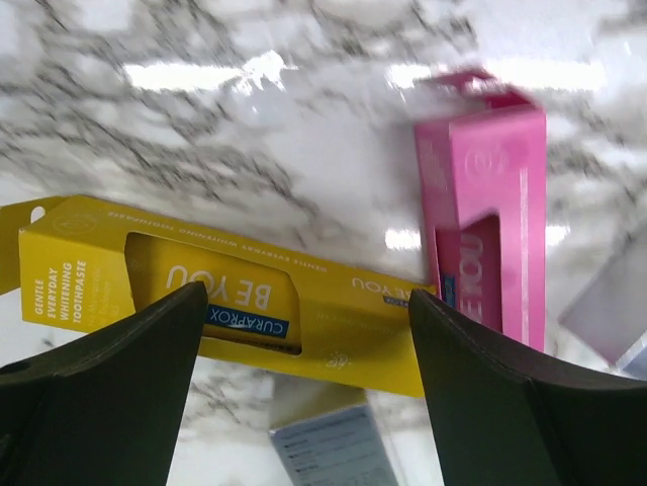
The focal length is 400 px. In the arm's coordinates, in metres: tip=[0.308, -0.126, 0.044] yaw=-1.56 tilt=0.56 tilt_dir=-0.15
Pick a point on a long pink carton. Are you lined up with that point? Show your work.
Long pink carton: at (481, 157)
Where the gripper would land: (309, 297)
Offset right in the image: about 0.057 m
Offset up in the image: about 0.051 m
Image right, in the arm's axes = (cos(yaw), sin(yaw)) = (cos(-1.56), sin(-1.56)) = (0.011, -1.000)
Image up, in the arm's axes = (-sin(yaw), cos(yaw)) = (1.000, 0.011)
Move = offset right * image right + offset up * image up = 0.057 * (0.011, -1.000) + 0.051 * (1.000, 0.011) = (0.052, -0.056) m
Target = tip + move = (0.308, -0.126) + (0.052, -0.056) = (0.360, -0.182) m
Length of the move = sqrt(0.052^2 + (-0.056)^2) = 0.076 m
Lined up (within 0.02 m)? 0.076 >= 0.02, so no
